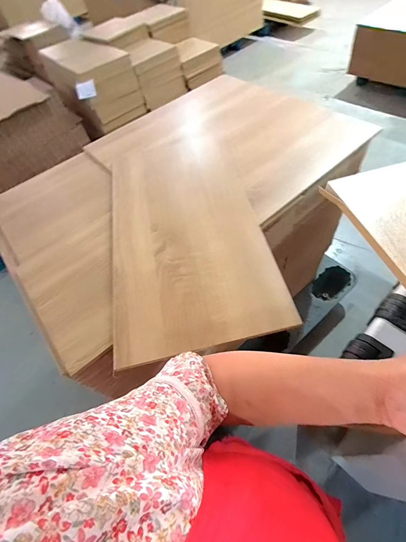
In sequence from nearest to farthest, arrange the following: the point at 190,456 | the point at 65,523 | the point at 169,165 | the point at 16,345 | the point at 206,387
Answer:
the point at 65,523, the point at 190,456, the point at 206,387, the point at 169,165, the point at 16,345

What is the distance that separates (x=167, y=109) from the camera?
1028 mm

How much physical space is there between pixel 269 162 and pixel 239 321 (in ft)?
1.751

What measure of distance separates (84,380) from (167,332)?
9.14 inches

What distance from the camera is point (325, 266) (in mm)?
1446

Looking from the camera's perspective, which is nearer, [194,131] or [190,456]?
[190,456]

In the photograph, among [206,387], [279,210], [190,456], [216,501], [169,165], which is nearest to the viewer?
[216,501]

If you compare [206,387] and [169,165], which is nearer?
[206,387]

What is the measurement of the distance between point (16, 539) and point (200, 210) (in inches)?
25.33

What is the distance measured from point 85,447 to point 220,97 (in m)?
1.153

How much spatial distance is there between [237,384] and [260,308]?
0.243 metres

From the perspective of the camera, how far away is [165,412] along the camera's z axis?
0.243 m

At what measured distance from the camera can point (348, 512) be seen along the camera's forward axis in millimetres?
1067

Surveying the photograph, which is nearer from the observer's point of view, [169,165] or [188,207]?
[188,207]

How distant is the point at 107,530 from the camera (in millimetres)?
148

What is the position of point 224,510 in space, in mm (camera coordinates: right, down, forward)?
(15, 170, 199)

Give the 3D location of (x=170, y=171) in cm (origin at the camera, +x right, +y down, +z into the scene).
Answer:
(-9.8, -29.6, 82.3)

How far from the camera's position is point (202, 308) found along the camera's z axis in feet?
1.783

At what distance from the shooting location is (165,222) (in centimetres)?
70.5

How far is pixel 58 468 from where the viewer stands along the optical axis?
0.169 metres

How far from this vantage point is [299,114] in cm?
94.1

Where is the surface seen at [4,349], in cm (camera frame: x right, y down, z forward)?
(-114.3, 44.9, 161.6)

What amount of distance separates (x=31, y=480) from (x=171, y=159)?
0.832m
